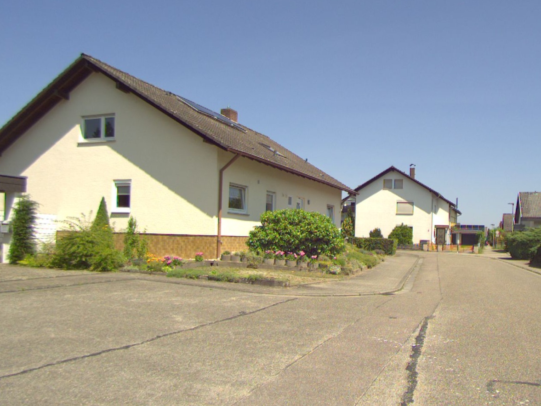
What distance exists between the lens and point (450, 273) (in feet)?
53.9

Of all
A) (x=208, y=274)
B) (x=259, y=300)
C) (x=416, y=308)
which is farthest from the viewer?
(x=208, y=274)

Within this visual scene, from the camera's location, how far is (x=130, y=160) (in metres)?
19.2

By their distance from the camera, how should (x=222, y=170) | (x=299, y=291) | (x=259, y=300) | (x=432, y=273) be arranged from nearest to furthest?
(x=259, y=300) < (x=299, y=291) < (x=432, y=273) < (x=222, y=170)

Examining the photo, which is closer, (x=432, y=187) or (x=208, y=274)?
(x=208, y=274)

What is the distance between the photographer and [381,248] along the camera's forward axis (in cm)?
2736

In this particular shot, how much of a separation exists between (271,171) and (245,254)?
5.90 m

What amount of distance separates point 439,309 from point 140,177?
13.8 meters

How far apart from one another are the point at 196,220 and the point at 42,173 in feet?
27.4

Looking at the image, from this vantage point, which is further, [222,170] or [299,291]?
[222,170]

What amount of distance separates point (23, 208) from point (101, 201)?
2513 millimetres

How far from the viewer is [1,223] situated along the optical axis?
17.1 m

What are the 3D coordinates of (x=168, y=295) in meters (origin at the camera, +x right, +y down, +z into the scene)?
(-2.02, 1.79, 9.32)

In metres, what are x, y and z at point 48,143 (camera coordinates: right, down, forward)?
(-9.59, -2.45, 21.40)

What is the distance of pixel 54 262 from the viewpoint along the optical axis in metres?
14.6

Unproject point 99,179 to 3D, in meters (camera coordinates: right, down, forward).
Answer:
(-7.00, -0.90, 19.91)

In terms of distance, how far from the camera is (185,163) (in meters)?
17.9

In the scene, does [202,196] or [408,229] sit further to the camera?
[408,229]

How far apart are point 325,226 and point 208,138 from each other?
540cm

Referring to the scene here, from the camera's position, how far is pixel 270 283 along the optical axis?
1191 cm

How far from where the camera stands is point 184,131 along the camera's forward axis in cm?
1800

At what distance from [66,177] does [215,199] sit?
299 inches

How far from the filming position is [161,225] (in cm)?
1828
